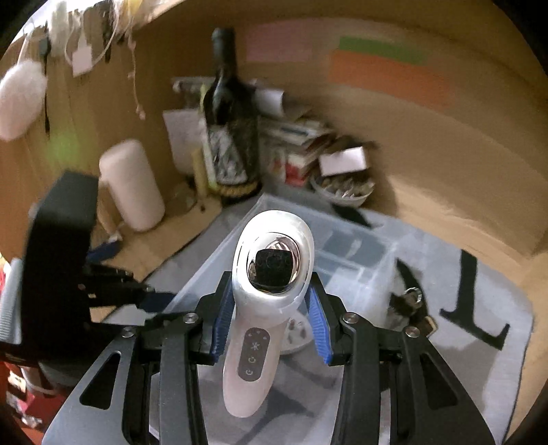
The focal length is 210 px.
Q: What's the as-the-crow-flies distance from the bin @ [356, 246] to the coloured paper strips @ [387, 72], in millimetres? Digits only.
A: 274
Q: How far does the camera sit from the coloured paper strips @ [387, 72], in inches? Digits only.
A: 8.7
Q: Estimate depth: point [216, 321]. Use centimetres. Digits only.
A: 7.9
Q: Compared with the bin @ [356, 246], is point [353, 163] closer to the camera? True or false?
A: false
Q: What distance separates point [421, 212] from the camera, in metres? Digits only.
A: 0.318
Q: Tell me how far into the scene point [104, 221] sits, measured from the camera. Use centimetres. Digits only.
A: 26.2
